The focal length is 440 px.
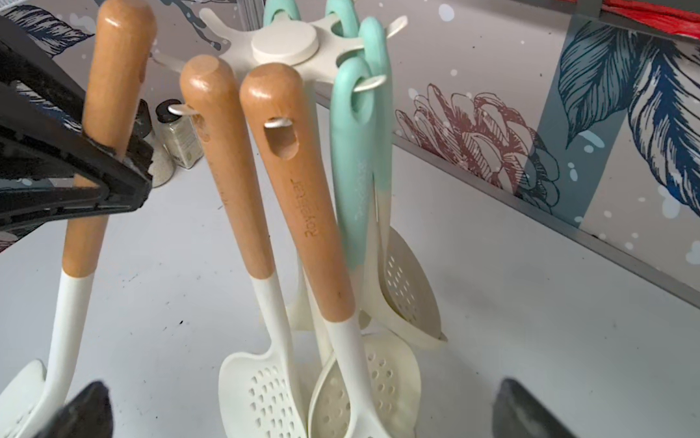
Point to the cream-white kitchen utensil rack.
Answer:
[281,42]

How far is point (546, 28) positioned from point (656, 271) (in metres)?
0.306

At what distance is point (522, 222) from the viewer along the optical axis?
62.1cm

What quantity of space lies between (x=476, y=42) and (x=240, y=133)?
0.511 meters

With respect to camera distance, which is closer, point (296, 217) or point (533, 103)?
point (296, 217)

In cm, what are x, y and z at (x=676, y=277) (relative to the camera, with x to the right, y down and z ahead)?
(38.4, 5.8, 59.1)

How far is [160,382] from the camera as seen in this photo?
1.661 feet

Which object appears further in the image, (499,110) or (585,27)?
(499,110)

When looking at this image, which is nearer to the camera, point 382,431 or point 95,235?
point 95,235

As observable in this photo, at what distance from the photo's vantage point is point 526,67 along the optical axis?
565mm

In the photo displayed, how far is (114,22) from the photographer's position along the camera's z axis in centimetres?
13.4

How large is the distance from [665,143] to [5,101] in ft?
1.980

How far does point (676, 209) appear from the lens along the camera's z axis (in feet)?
1.817

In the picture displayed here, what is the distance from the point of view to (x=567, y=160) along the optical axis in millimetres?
603

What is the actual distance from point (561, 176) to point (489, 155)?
99mm

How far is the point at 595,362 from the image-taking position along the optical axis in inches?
20.14

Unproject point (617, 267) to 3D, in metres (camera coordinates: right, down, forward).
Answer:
(0.312, 0.047, 0.577)

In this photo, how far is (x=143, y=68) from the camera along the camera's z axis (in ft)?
0.488
